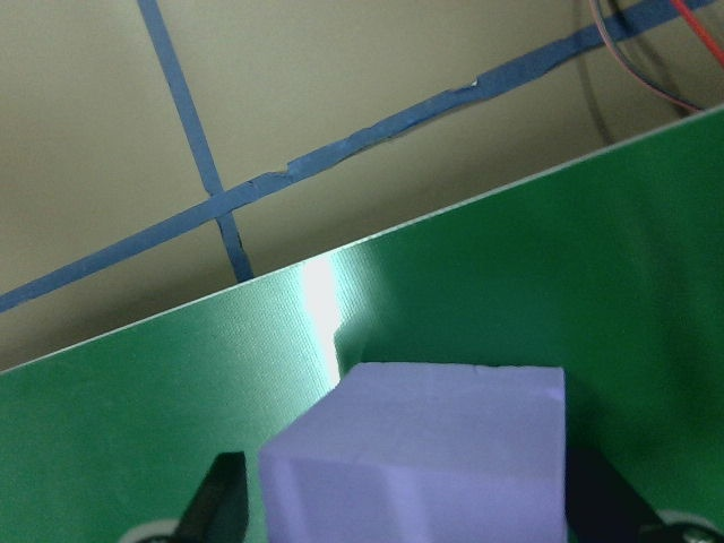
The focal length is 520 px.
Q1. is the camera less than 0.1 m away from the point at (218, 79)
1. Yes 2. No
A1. 2.

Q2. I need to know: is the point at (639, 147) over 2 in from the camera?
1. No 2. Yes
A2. 2.

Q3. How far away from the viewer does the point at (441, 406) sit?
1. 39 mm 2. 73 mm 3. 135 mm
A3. 3.

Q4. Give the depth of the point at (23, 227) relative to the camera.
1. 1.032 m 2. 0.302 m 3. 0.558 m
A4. 2.

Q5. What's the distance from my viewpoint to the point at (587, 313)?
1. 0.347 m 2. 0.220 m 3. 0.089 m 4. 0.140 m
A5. 4.

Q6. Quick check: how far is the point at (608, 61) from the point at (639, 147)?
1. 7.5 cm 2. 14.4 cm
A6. 1.

